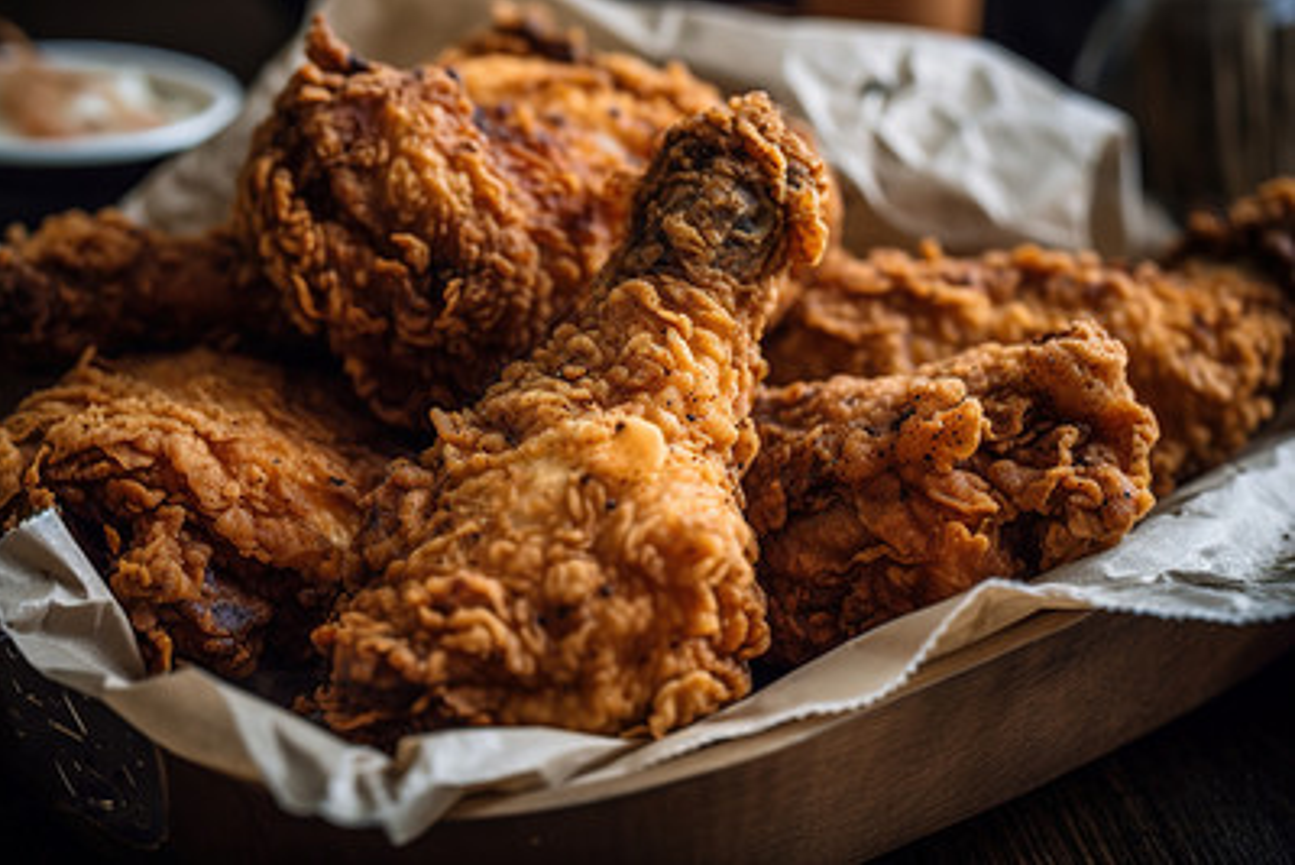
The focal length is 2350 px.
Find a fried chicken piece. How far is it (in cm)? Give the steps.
Position in the image: (594, 484)
Edge pixels: (451, 724), (794, 140)
Apparent span = √((794 − 451)² + (724 − 140)²) = 677 px
Actual span ≈ 11.0 cm
Depth = focal length × actual span / apparent span = 2350 × 11.0 / 677 = 38.2 cm
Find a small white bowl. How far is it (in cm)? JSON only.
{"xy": [40, 163], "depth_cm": 58.3}
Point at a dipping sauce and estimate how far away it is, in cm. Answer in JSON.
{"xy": [53, 98], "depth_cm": 61.3}
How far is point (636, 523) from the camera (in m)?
0.377
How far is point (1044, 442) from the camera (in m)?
0.402
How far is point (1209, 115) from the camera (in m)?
0.612
